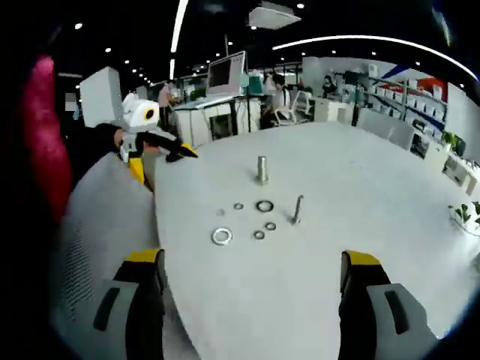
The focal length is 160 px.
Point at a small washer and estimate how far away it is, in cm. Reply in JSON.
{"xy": [222, 230], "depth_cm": 24.8}
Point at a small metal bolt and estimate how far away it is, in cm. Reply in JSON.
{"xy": [295, 220], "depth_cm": 25.3}
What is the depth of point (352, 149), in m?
0.41
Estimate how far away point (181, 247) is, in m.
0.23
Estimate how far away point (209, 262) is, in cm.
20.9
